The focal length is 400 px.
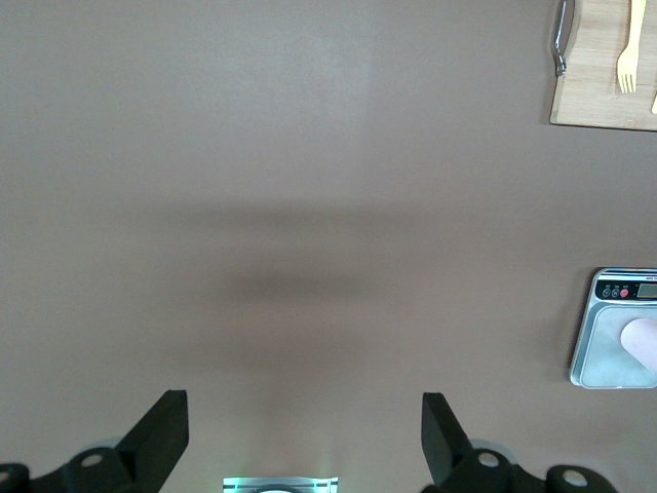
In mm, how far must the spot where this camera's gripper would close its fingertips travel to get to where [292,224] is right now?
398

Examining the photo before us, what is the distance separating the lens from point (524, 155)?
1.797 feet

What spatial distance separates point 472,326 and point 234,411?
1.298ft

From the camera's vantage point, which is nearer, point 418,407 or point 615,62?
point 615,62

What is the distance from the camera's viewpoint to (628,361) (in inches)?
24.41

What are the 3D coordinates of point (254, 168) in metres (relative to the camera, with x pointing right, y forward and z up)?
(-0.102, 0.522, 0.108)

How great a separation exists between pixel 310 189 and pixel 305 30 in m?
0.194

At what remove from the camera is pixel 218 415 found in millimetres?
623

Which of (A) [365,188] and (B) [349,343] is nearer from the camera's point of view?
(A) [365,188]

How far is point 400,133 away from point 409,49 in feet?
0.332

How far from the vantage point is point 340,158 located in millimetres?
528

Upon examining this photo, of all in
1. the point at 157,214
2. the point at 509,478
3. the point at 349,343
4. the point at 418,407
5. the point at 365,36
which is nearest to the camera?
the point at 509,478

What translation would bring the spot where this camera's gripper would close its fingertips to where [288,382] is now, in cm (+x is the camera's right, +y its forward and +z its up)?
(-5.6, 45.3, -14.2)

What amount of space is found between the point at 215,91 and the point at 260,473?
59.7cm

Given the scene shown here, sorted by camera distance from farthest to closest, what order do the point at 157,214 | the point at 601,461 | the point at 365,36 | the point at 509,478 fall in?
the point at 601,461 → the point at 157,214 → the point at 365,36 → the point at 509,478

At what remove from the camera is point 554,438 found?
2.276 feet

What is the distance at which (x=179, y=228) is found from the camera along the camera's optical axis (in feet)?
1.758

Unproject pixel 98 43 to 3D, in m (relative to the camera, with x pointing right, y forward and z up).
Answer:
(-0.276, 0.466, 0.245)

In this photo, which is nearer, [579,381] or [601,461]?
[579,381]

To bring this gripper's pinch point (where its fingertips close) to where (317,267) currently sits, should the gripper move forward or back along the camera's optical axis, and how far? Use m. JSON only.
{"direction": "forward", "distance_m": 0.403}

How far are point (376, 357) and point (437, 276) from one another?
15.8 cm

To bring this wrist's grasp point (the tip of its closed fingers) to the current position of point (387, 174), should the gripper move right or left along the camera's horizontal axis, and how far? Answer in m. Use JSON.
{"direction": "right", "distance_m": 0.086}

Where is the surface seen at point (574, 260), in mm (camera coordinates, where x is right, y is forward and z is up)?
(368, 599, -14)

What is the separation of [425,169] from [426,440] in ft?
1.472

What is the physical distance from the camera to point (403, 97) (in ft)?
1.682

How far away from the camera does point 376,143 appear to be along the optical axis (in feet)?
1.726

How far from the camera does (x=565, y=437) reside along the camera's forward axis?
2.280 feet
